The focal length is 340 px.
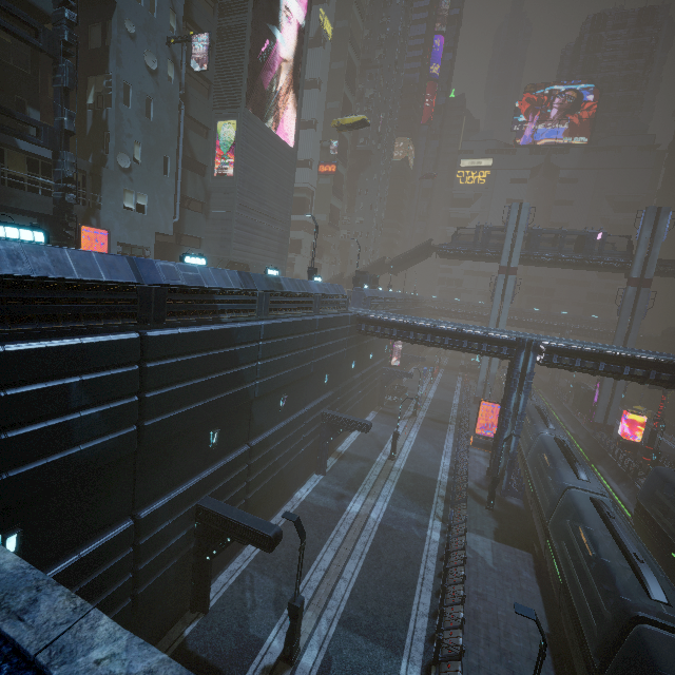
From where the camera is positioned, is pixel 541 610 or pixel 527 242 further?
pixel 527 242

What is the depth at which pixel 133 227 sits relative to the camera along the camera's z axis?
22141mm

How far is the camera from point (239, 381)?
1458cm

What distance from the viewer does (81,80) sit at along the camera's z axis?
67.9 ft

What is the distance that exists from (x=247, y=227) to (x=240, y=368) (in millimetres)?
19856

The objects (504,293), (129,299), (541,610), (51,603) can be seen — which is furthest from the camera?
(504,293)

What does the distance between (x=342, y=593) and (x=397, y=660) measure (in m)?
3.39

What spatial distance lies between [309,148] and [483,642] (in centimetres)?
6090

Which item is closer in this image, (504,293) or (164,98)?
(164,98)

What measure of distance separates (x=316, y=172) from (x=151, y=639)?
198 feet

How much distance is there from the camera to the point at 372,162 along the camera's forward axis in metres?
71.8

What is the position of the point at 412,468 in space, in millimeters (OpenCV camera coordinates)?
(6197, 10790, 27734)

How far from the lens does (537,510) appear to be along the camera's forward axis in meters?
21.6

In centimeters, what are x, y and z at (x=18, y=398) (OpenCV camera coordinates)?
(-689, 131, 729)

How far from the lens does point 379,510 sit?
71.8ft

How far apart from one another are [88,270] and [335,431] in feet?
62.0

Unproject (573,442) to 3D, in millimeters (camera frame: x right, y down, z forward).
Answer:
(28134, 12525, 40281)

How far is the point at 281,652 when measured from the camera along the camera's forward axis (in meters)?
12.9

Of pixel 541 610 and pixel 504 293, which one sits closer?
pixel 541 610

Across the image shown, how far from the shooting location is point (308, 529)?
765 inches

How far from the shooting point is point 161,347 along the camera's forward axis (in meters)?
10.5

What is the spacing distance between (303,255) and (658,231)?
153ft

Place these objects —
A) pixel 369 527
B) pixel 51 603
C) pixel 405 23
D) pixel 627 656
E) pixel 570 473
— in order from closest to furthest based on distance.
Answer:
pixel 51 603 < pixel 627 656 < pixel 369 527 < pixel 570 473 < pixel 405 23
